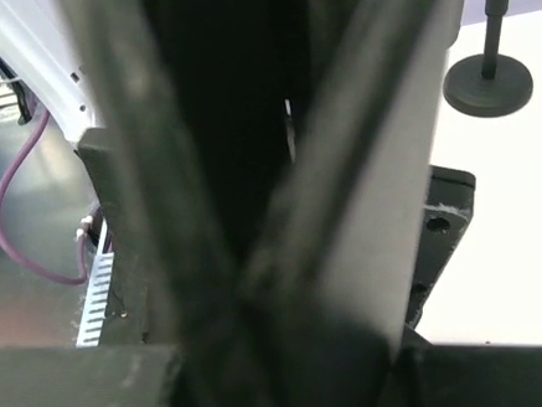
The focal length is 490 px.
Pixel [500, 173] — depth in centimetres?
51.3

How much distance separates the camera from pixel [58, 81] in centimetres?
42.1

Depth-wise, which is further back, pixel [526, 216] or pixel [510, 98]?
pixel [510, 98]

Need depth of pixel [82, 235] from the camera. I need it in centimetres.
60.6

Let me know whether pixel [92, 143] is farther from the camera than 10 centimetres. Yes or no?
yes

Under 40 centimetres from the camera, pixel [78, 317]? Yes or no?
no

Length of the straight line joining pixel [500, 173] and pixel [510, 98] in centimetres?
11.0

